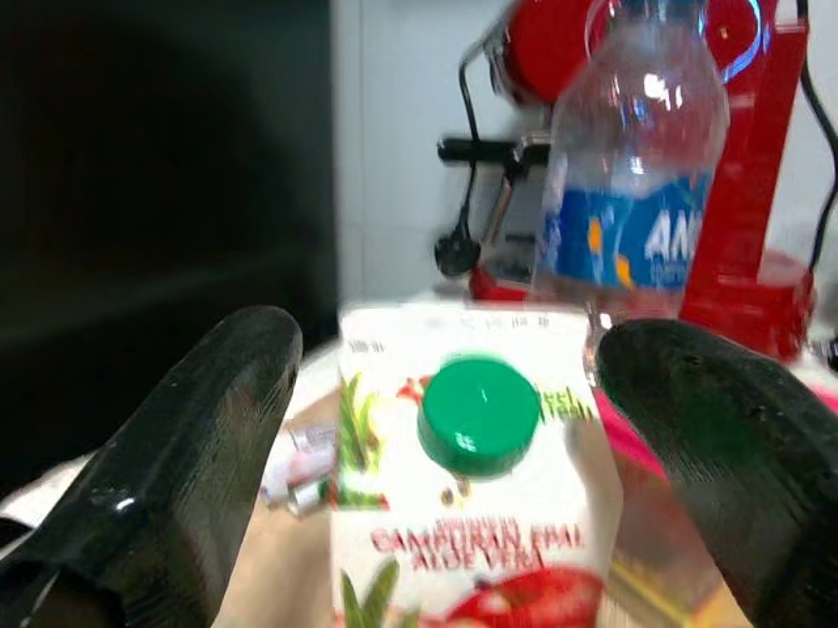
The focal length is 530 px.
To grasp the green cap, the gripper must open about 2.4 cm.
The depth of the green cap is 11.6 cm.
